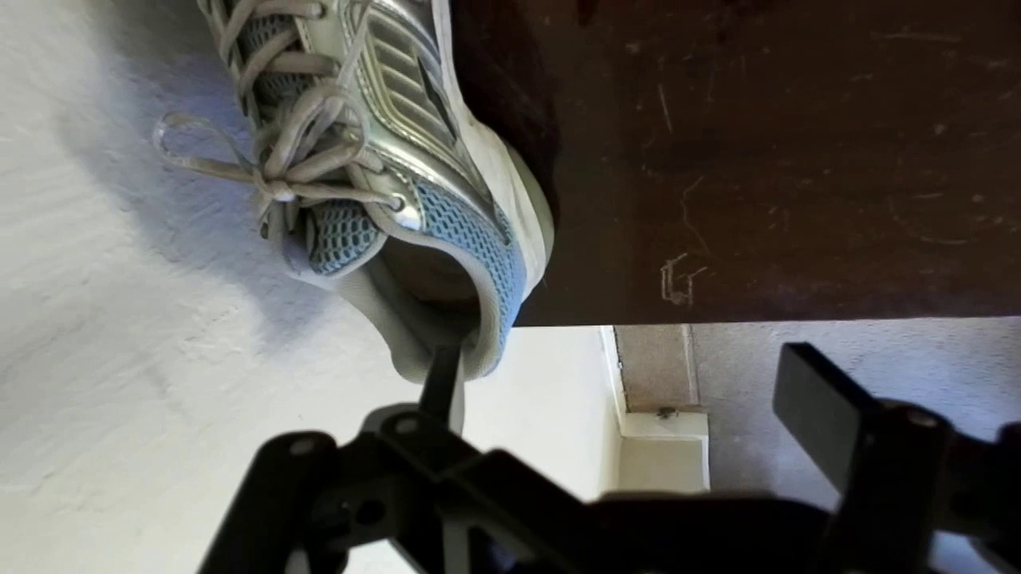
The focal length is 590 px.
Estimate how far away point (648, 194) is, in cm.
29.4
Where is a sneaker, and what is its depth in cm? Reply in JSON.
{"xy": [405, 220], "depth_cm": 19.7}
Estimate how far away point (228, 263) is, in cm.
28.6
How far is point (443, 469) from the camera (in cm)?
9.7
